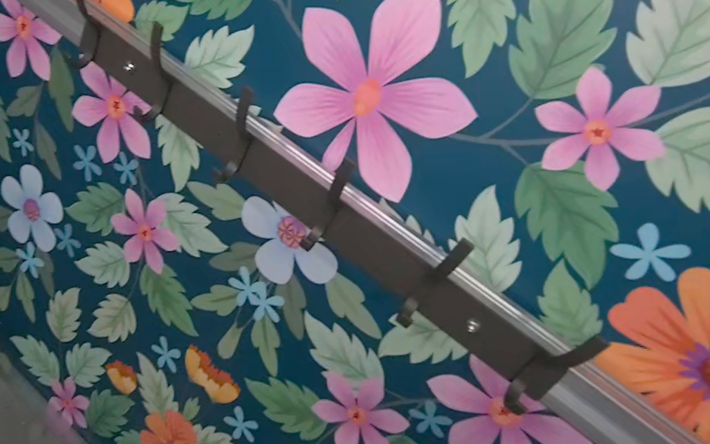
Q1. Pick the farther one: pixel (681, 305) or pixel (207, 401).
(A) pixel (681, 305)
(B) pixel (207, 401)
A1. (B) pixel (207, 401)

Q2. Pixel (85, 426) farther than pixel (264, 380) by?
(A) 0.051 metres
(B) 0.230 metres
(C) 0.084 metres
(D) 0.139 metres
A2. (C) 0.084 metres

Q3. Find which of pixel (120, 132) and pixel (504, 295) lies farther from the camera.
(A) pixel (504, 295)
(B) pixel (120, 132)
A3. (B) pixel (120, 132)

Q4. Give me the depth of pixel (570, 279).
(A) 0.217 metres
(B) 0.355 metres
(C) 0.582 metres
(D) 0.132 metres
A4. (B) 0.355 metres

